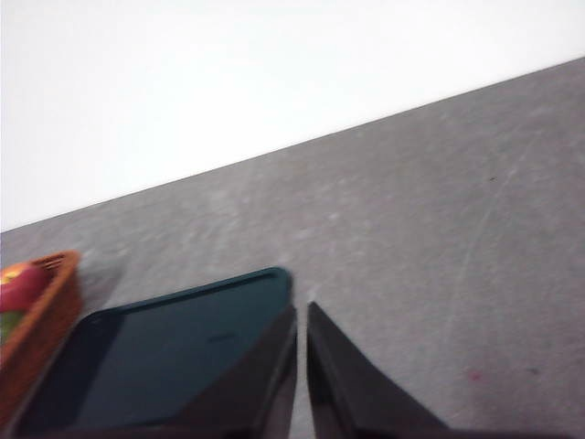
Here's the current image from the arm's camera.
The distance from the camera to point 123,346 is 17.2 inches.
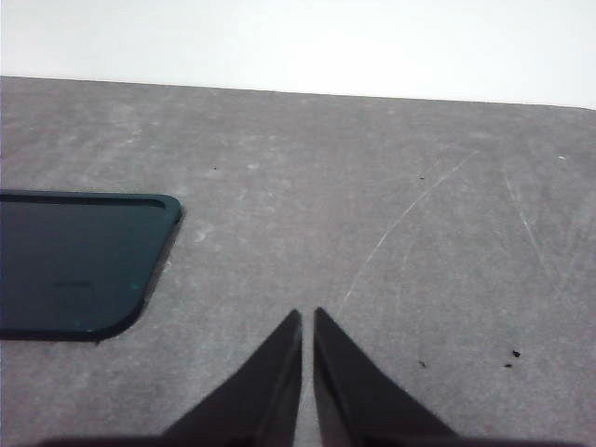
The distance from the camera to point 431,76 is 26.8 inches.
